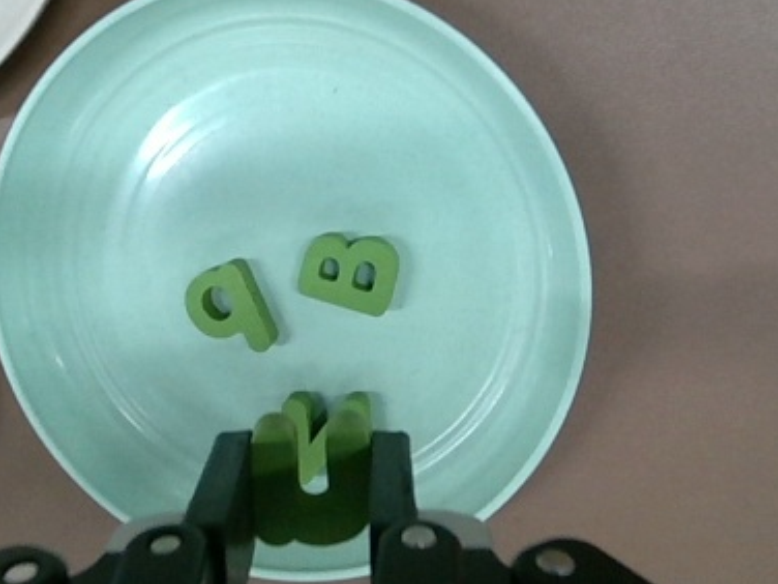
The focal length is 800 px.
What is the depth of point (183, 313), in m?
0.281
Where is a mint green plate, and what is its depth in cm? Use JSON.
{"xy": [247, 114], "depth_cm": 26.7}
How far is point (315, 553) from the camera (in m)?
0.265
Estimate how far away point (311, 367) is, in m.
0.275
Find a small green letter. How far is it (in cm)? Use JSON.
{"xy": [224, 301], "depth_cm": 27.7}
